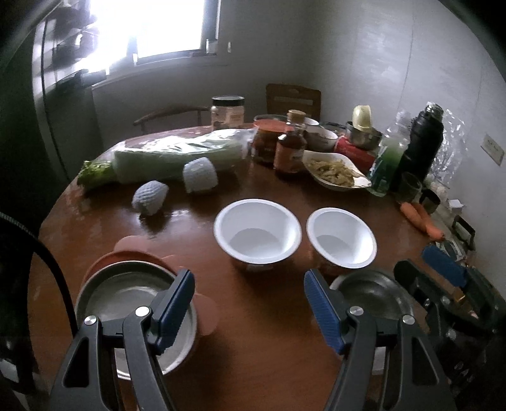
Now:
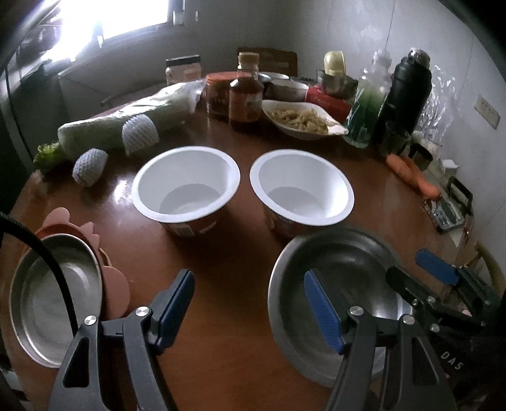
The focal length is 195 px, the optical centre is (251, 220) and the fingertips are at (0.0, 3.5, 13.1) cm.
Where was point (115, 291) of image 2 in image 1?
[205, 316]
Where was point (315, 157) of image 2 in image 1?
[350, 214]
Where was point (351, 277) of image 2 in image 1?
[370, 304]
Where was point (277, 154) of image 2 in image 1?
[324, 211]
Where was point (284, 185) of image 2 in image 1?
[325, 234]
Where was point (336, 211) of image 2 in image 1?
[364, 258]
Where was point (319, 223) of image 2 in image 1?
[351, 266]
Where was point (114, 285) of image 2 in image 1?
[204, 310]
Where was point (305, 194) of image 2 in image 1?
[341, 243]
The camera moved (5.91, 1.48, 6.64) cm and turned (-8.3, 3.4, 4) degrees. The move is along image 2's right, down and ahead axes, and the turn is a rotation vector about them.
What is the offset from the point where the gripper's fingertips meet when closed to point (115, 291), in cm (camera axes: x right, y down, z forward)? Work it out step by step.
Match in image 1: (205, 316)
Lens distortion: too large to triangulate
Depth ≈ 12.1 cm
Right of the camera ≈ -11.0 cm
Down from the camera ≈ 5.7 cm
From the fingertips = (right, down, depth) - fingertips = (-11.0, 5.7, 12.1) - (0.0, 3.5, 13.1) = (-11.0, 2.2, -1.0) cm
Between the fingers? no
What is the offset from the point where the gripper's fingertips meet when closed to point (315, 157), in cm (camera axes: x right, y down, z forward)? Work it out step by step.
Match in image 1: (350, 214)
Lens distortion: too large to triangulate
Depth ≈ 21.5 cm
Right of the camera ≈ 7.6 cm
Down from the camera ≈ -7.6 cm
From the fingertips = (right, down, depth) - fingertips = (7.6, -7.6, 21.5) - (0.0, 3.5, 13.1) = (7.6, -11.1, 8.4) cm
Between the fingers? no
